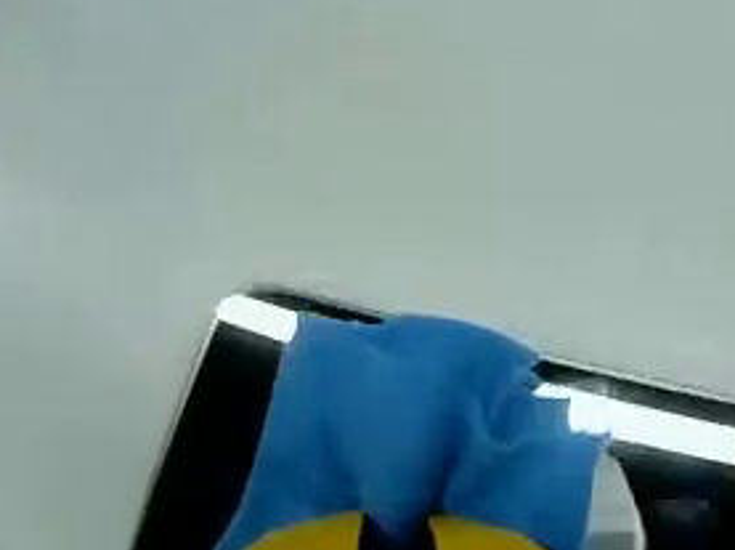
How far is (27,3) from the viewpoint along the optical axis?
0.353 m

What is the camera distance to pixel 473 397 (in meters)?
0.112

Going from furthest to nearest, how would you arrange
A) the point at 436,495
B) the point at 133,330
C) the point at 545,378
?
the point at 133,330, the point at 545,378, the point at 436,495

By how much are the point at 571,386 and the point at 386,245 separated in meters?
0.069

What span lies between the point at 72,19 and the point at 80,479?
0.288 meters

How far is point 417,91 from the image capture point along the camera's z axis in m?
0.188

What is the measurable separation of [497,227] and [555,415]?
0.064 metres

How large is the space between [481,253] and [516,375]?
0.166 feet

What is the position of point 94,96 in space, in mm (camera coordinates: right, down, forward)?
(-141, -91, 253)

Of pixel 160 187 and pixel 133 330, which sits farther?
pixel 160 187

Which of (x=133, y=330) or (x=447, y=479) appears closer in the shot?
(x=447, y=479)

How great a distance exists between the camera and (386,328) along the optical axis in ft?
0.413

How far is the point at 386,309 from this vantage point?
0.161 meters

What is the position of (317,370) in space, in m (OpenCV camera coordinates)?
(-0.012, 0.023, 0.130)

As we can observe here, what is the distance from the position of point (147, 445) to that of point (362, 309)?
8.5 cm

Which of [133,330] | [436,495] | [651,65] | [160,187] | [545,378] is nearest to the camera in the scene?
[436,495]

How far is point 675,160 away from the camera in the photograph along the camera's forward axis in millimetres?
149

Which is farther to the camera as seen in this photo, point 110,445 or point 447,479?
point 110,445

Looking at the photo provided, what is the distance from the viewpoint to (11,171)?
258mm

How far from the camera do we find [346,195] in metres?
0.180

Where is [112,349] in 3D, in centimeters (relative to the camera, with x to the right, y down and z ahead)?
(-9.3, 2.7, 18.8)

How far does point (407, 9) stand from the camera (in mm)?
205
